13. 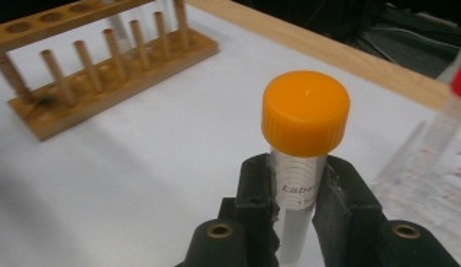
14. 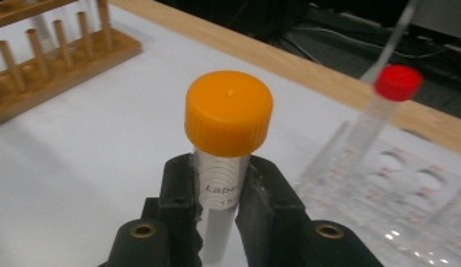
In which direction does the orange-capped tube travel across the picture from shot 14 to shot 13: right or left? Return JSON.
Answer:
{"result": "right"}
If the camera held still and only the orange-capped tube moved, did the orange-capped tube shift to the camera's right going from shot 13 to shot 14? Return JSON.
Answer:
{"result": "no"}
